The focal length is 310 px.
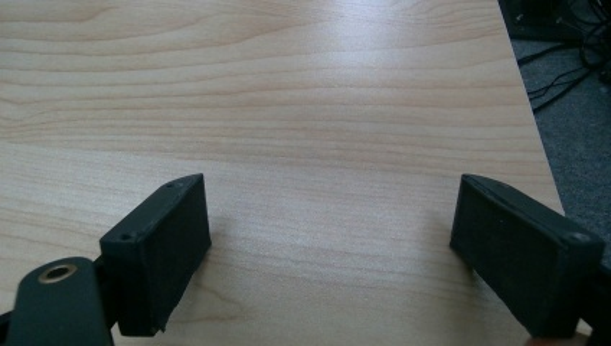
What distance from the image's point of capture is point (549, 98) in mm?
1006

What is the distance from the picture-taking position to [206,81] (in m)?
0.135

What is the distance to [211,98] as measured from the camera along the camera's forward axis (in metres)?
0.131

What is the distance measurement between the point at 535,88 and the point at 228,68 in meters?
1.218

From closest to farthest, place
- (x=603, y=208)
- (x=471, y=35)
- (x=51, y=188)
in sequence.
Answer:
(x=51, y=188) < (x=471, y=35) < (x=603, y=208)

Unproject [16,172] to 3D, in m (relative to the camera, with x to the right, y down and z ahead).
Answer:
(-0.106, 0.000, 0.115)

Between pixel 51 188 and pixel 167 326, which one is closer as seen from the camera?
pixel 167 326

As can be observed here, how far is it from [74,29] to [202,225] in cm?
13.9

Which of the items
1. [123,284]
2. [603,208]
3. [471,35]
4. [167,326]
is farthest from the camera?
[603,208]

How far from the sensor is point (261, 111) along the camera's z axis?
12.7 centimetres

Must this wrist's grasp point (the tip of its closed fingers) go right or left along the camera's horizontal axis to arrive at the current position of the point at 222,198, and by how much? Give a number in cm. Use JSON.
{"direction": "left", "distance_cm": 3.7}

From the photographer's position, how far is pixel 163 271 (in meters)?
0.066

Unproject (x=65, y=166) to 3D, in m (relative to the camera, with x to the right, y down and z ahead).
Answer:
(-0.089, -0.002, 0.116)

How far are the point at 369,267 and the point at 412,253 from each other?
0.015 m

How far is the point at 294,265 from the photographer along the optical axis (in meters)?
0.098

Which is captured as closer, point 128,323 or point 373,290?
point 128,323

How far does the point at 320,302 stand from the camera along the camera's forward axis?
0.093m

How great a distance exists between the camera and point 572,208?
828 mm

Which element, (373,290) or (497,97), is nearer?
(373,290)

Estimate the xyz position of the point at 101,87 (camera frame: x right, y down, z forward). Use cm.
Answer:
(-8.8, -3.7, 13.4)

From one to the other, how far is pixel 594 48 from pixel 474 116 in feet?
4.708

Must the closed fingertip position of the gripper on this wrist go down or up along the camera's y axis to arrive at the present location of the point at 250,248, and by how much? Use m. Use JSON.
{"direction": "down", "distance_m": 0.018}

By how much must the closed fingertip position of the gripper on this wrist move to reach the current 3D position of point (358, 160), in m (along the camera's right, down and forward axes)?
(0.011, -0.011, 0.003)

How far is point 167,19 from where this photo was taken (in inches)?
6.13

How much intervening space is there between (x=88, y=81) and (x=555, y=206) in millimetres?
189

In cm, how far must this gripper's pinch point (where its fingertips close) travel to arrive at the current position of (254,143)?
3.4
